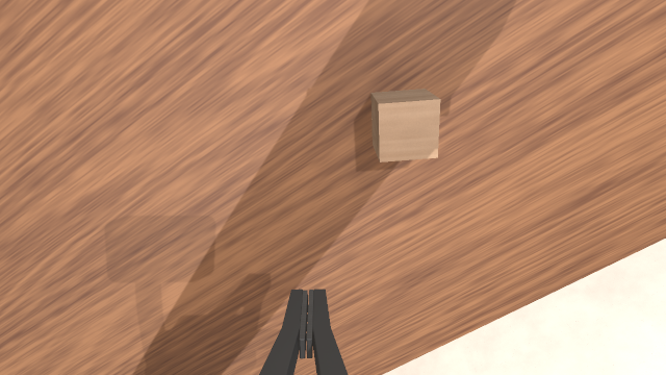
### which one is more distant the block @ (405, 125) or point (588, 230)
Point (588, 230).

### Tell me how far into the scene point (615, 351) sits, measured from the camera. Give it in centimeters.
53.8 centimeters.

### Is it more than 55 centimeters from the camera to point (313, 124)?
No.

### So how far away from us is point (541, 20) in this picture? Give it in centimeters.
24.1 centimeters.

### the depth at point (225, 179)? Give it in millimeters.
280 millimeters.

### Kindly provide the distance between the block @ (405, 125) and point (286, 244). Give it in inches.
5.5 inches.

